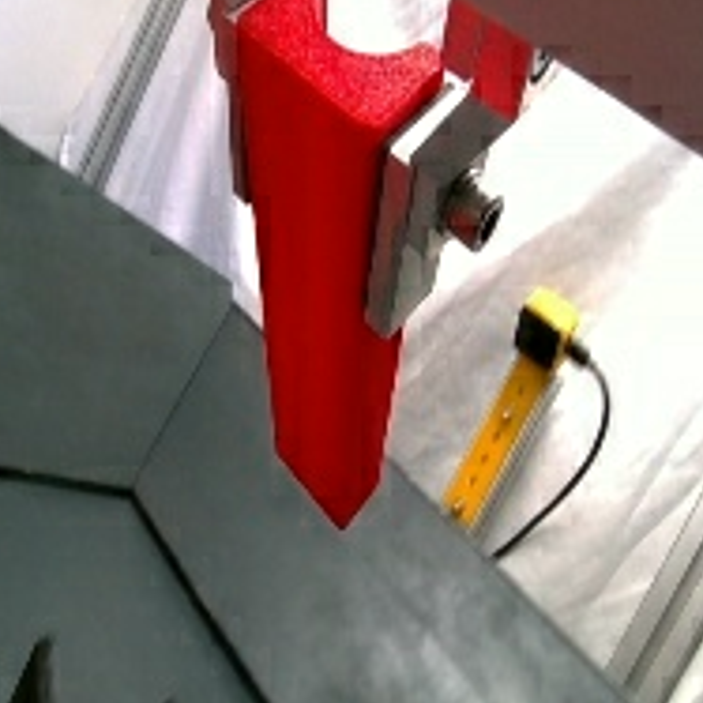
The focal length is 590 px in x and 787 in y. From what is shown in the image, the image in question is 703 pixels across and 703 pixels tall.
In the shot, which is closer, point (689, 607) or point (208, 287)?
point (689, 607)

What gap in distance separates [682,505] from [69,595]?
50.4 centimetres

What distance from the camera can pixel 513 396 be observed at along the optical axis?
1.903ft

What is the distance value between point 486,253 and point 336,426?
499mm

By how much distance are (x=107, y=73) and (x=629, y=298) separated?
85.0cm

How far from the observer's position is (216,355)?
62.8 cm

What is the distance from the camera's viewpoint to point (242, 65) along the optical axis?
4.81 inches

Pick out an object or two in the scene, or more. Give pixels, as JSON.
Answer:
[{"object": "yellow-tipped cable", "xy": [546, 374]}]

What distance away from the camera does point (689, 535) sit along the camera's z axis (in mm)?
505

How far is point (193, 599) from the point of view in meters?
0.470

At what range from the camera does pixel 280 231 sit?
0.141 meters

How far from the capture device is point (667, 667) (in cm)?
48.5

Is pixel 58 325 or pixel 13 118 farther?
pixel 13 118

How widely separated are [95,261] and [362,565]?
1.013 ft

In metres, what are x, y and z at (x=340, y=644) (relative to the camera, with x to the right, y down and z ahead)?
(-0.009, 0.167, 0.448)

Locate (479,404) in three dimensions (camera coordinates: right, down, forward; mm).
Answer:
(132, 41, 631)

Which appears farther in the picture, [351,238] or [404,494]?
[404,494]

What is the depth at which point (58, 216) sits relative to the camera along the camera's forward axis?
18.96 inches
